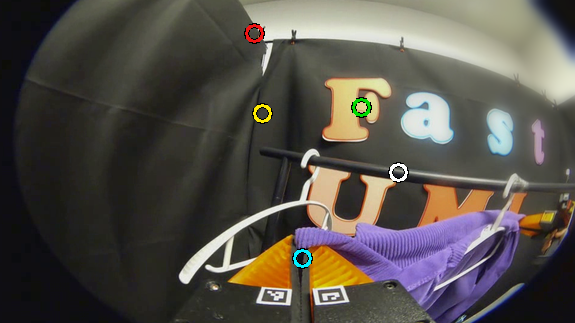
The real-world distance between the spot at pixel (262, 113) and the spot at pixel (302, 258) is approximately 75.9 centimetres.
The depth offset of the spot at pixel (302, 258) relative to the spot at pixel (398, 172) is -9.7 centimetres.
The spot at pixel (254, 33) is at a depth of 71.1 centimetres.
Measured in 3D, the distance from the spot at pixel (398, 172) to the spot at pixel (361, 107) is 53.6 centimetres.
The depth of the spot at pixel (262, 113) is 79.8 centimetres.
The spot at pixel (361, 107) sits 66.3 centimetres from the camera.
